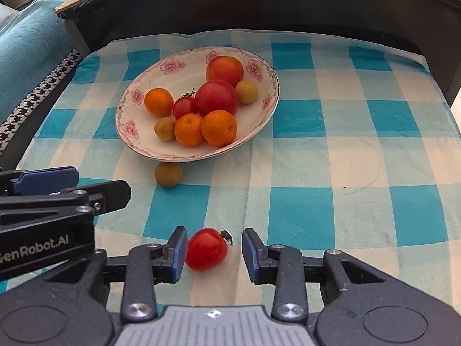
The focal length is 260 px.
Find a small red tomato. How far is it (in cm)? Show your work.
Location: (206, 248)
Edges: (203, 271), (213, 228)
Size in pixels = sqrt((213 - 203)**2 + (271 - 228)**2) = 44 px
Actual size ~ 3.4 cm
Distance = focal length * actual size / size in pixels = 260 * 3.4 / 44 = 20.1 cm
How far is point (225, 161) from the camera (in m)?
0.256
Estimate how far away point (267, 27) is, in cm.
30.8
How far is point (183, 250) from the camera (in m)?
0.118
